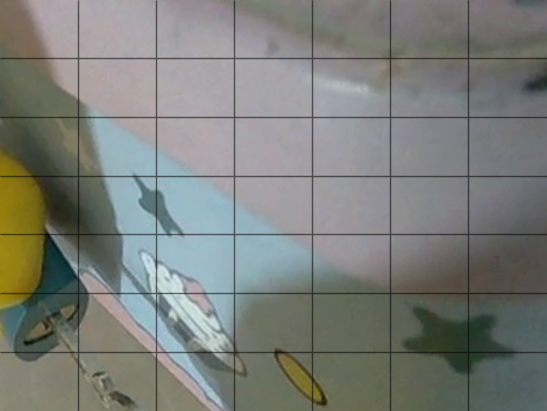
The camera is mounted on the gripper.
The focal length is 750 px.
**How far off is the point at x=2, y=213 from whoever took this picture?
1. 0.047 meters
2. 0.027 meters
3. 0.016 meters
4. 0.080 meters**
4. 0.080 meters

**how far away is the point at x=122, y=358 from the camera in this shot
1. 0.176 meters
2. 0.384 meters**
1. 0.176 meters

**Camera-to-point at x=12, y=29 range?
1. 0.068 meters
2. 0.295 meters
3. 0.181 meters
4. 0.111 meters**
1. 0.068 meters

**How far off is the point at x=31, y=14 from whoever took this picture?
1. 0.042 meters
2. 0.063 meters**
2. 0.063 meters

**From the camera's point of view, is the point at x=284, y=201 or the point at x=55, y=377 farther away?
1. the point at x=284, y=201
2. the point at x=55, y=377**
2. the point at x=55, y=377

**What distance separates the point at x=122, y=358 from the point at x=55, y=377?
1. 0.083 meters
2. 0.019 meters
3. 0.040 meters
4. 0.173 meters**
2. 0.019 meters

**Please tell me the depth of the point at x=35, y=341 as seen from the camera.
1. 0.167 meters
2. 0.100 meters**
2. 0.100 meters

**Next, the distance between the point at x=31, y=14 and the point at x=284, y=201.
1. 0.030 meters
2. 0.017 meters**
1. 0.030 meters

